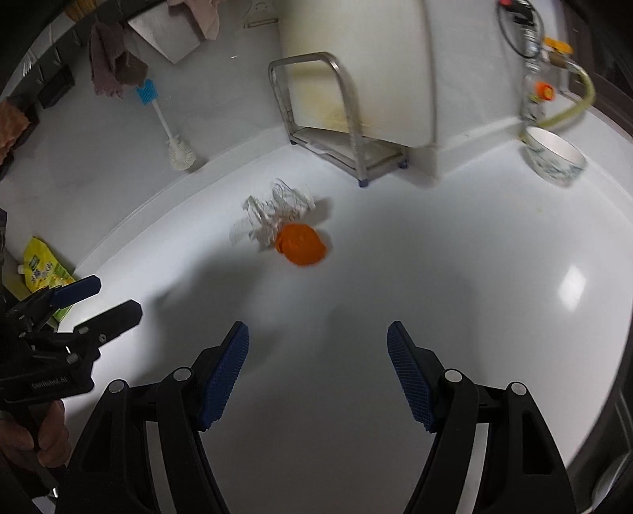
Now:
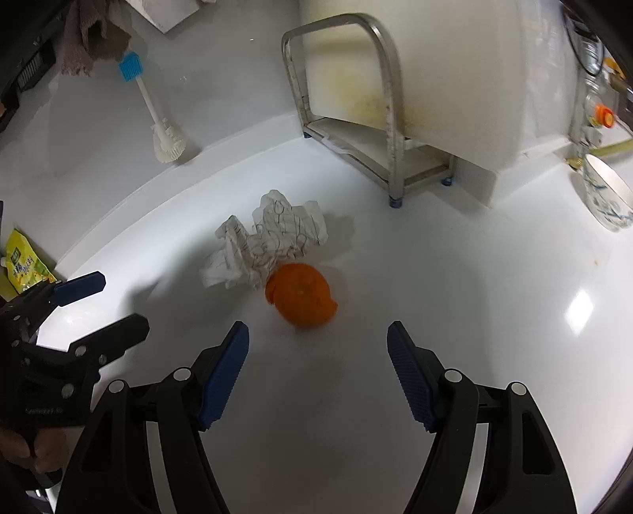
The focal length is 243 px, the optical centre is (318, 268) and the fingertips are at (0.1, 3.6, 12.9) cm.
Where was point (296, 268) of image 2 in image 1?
[296, 226]
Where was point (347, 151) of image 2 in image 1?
[326, 151]
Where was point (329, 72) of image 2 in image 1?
[306, 92]
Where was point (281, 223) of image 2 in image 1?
[284, 198]
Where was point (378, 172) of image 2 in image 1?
[348, 164]
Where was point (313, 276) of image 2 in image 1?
[309, 233]
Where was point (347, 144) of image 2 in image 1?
[325, 146]
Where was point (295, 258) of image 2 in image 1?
[294, 220]
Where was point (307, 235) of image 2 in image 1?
[302, 205]
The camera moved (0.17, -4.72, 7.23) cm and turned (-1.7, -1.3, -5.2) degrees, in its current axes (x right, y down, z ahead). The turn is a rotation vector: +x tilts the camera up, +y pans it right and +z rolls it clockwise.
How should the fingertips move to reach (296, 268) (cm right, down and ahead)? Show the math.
Same point in image 1: (296, 226)
Lens distortion: small
Corrected for the turn = (296, 226) rotated by (1.7, 1.3, 5.2) degrees = (306, 217)
Parallax in y = 217 - 268 = -51 px
Pixels from centre = 217 - 268 = -51 px
Depth = (focal length * move down - pixels from centre * move ahead) / parallax = (243 * (-4.72) - (-51) * 7.23) / (-51) = (-1146.96 - (-368.73)) / (-51) = -778.23 / (-51) = 15.3 cm
Right of the camera = (x - centre x) * depth / focal length = (296 - 318) * 15.3 / 243 = -1.4 cm
Down from the camera = (y - centre y) * depth / focal length = (268 - 268) * 15.3 / 243 = 0.0 cm
Offset = (right, down, depth) - fingertips = (-1.4, 0.0, 15.3) - (0.1, 3.6, 12.9) = (-1.5, -3.6, 2.4) cm
Would the fingertips close on that exact spot? no
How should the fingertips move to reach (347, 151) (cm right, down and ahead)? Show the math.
Same point in image 1: (326, 151)
Lens distortion: small
Corrected for the turn = (326, 151) rotated by (1.7, 1.3, 5.2) degrees = (343, 143)
Parallax in y = 143 - 151 = -8 px, too small to triangulate
Estimated depth ≈ 23.7 cm
Right of the camera ≈ 3.2 cm
Down from the camera ≈ -12.5 cm
Offset = (right, down, depth) - fingertips = (3.2, -12.5, 23.7) - (0.1, 3.6, 12.9) = (3.1, -16.1, 10.8) cm
Would the fingertips close on that exact spot? no
